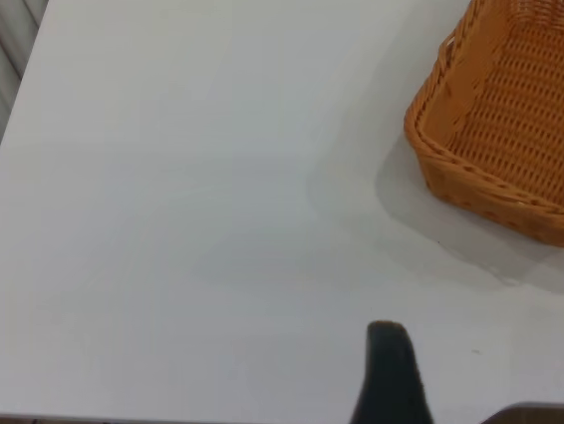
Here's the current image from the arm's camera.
Looking through the camera, the spot at <370, 315> is about 19.1 inches away.
Along the camera's viewing axis, the brown basket seen at <536, 122> is 21.9 inches out.
The distance from the camera to the spot at <97, 155> exceeds that to the spot at <536, 326> by 3.2 inches.
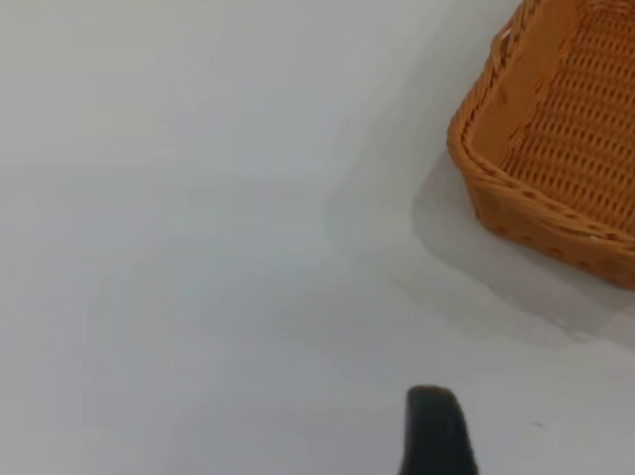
Looking through the camera, the brown basket seen at <606, 133> is about 22.2 inches away.
Along the camera's viewing axis, the spot at <375, 231> is 21.1 inches out.
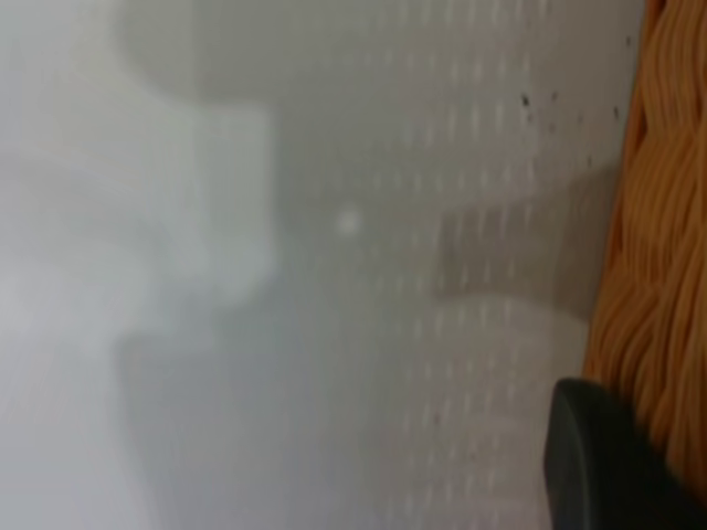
Looking through the camera, the spot at <55, 277> is about 6.5 inches away.
Along the camera's viewing axis, the spot at <43, 452> is 6.9 inches out.
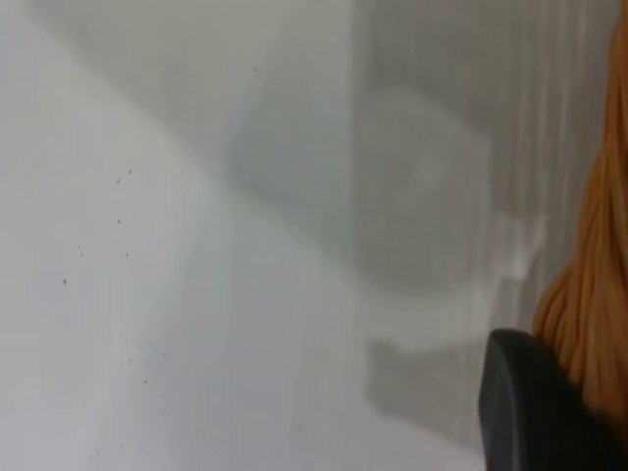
Looking through the camera, the spot at <13, 368> is about 9.9 inches away.
Along the camera's viewing axis, the spot at <8, 425> is 10.3 inches out.
